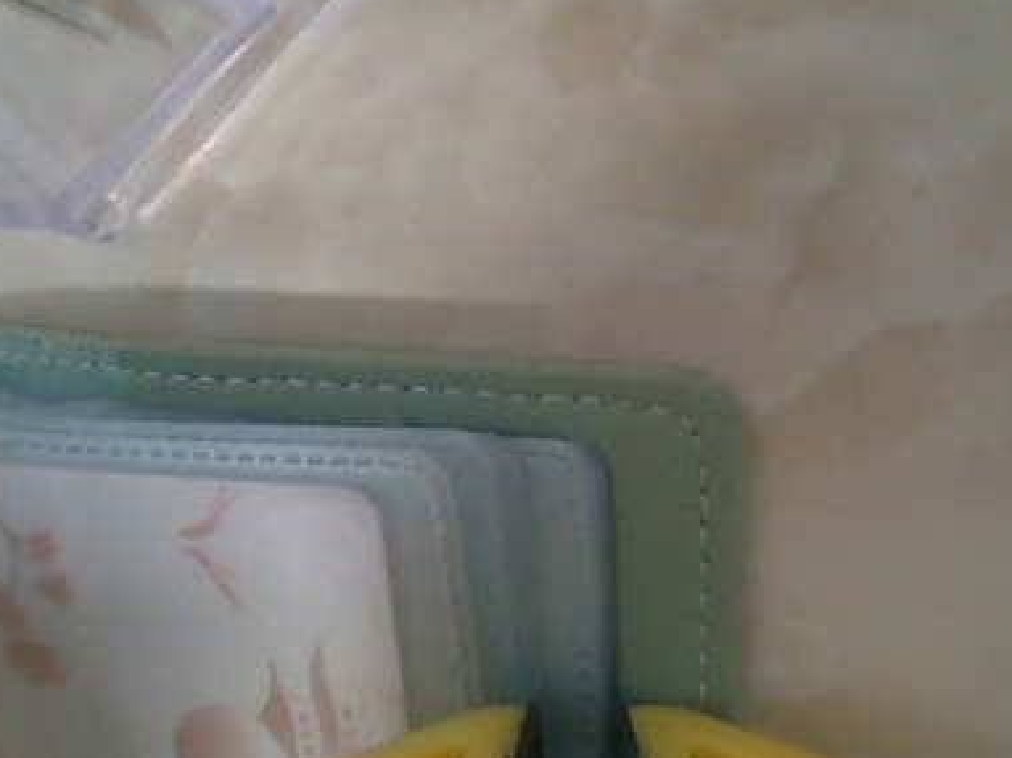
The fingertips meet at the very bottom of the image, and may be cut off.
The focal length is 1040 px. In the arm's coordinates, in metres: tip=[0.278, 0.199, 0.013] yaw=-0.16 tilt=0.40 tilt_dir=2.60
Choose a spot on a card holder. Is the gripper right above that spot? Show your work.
Card holder: at (667, 484)
Spot straight below the gripper: (584, 748)
Offset right in the picture ~ 0.007 m
Offset up in the picture ~ 0.025 m
Picture right, in the arm's axes = (cos(yaw), sin(yaw)) = (cos(-0.16), sin(-0.16)) = (0.987, -0.159)
Picture up, in the arm's axes = (-sin(yaw), cos(yaw)) = (0.159, 0.987)
Move = offset right * picture right + offset up * picture up = 0.007 * (0.987, -0.159) + 0.025 * (0.159, 0.987) = (0.011, 0.024) m
Goal = tip + move = (0.278, 0.199) + (0.011, 0.024) = (0.289, 0.223) m
Distance to move = sqrt(0.011**2 + 0.024**2) = 0.026 m
Lined up (within 0.02 m)? 0.026 >= 0.02, so no
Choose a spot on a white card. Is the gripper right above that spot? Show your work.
White card: at (149, 616)
Spot straight below the gripper: (584, 748)
Offset right in the picture ~ -0.037 m
Offset up in the picture ~ 0.011 m
Picture right, in the arm's axes = (cos(yaw), sin(yaw)) = (cos(-0.16), sin(-0.16)) = (0.987, -0.159)
Picture up, in the arm's axes = (-sin(yaw), cos(yaw)) = (0.159, 0.987)
Move = offset right * picture right + offset up * picture up = -0.037 * (0.987, -0.159) + 0.011 * (0.159, 0.987) = (-0.035, 0.017) m
Goal = tip + move = (0.278, 0.199) + (-0.035, 0.017) = (0.243, 0.216) m
Distance to move = sqrt((-0.035)**2 + 0.017**2) = 0.039 m
Lined up (within 0.02 m)? 0.039 >= 0.02, so no
